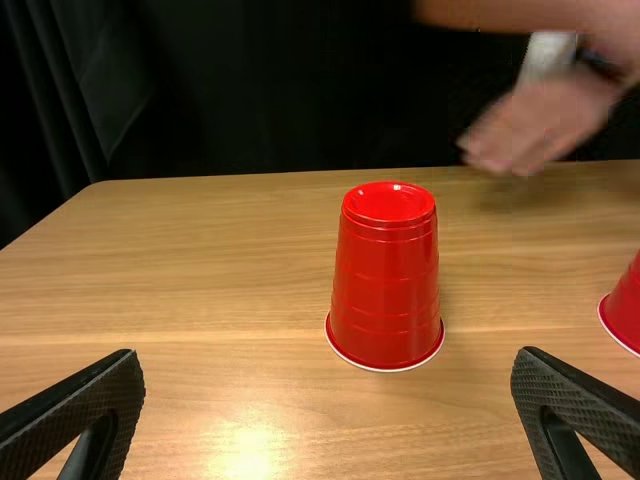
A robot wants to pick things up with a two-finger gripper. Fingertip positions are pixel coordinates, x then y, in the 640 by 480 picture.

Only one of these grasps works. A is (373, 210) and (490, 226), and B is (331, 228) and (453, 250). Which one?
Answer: B

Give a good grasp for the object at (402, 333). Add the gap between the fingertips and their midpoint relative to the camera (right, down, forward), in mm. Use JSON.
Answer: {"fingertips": [[323, 242], [454, 247]], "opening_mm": 86, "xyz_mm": [43, 5, 262]}

